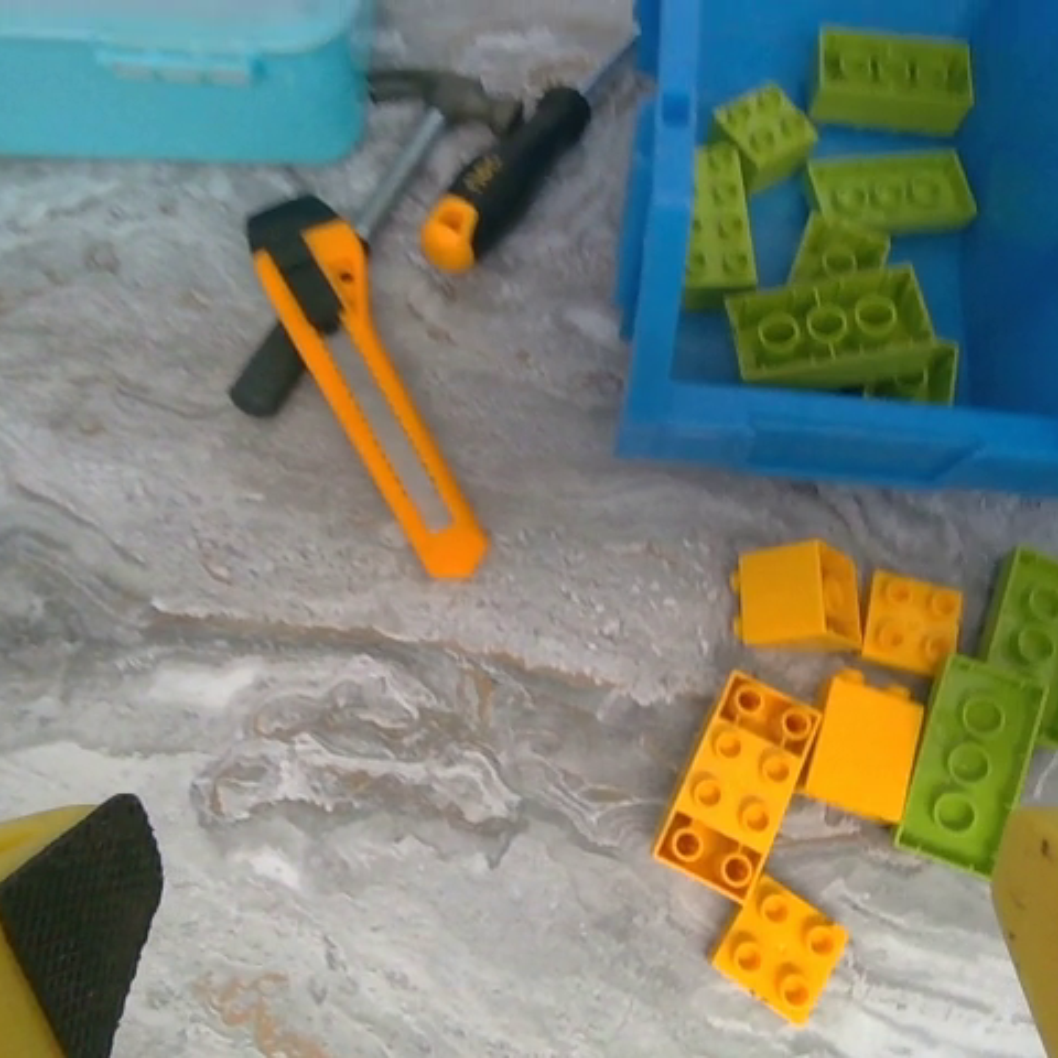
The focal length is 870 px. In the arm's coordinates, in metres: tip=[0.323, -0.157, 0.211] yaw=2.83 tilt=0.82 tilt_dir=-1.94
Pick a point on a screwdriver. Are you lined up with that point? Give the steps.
Screwdriver: at (492, 192)
Where the gripper would land if lowered vertically: (528, 863)
Offset right in the image ≈ -0.017 m
Offset up in the image ≈ 0.236 m
Image right, in the arm's axes = (cos(yaw), sin(yaw)) = (cos(2.83), sin(2.83)) = (-0.952, 0.307)
Image up, in the arm's axes = (-sin(yaw), cos(yaw)) = (-0.307, -0.952)
Move = offset right * image right + offset up * image up = -0.017 * (-0.952, 0.307) + 0.236 * (-0.307, -0.952) = (-0.056, -0.230) m
Goal = tip + move = (0.323, -0.157) + (-0.056, -0.230) = (0.267, -0.387) m
Distance to move = sqrt((-0.056)^2 + (-0.230)^2) = 0.237 m
Lined up (within 0.02 m)? 0.237 >= 0.02, so no
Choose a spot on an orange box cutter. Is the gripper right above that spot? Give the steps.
Orange box cutter: at (307, 252)
Where the gripper would land if lowered vertically: (528, 863)
Offset right in the image ≈ -0.083 m
Offset up in the image ≈ 0.205 m
Image right, in the arm's axes = (cos(yaw), sin(yaw)) = (cos(2.83), sin(2.83)) = (-0.952, 0.307)
Image up, in the arm's axes = (-sin(yaw), cos(yaw)) = (-0.307, -0.952)
Move = offset right * image right + offset up * image up = -0.083 * (-0.952, 0.307) + 0.205 * (-0.307, -0.952) = (0.016, -0.221) m
Goal = tip + move = (0.323, -0.157) + (0.016, -0.221) = (0.339, -0.378) m
Distance to move = sqrt(0.016^2 + (-0.221)^2) = 0.222 m
Lined up (within 0.02 m)? 0.222 >= 0.02, so no
